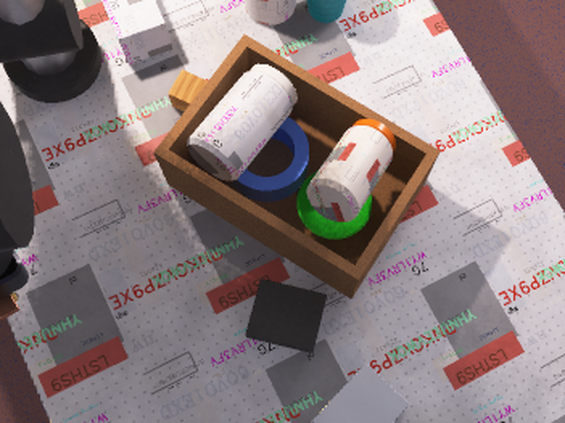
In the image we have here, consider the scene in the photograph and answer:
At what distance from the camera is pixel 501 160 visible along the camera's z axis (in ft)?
3.654

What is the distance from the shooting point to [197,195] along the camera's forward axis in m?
1.060

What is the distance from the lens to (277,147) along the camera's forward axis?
1.120m

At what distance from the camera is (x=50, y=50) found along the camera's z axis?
1043 mm

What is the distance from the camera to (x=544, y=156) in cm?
185.9

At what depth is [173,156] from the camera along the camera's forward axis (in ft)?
3.254

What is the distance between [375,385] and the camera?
0.996 m

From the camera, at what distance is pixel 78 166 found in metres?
1.118
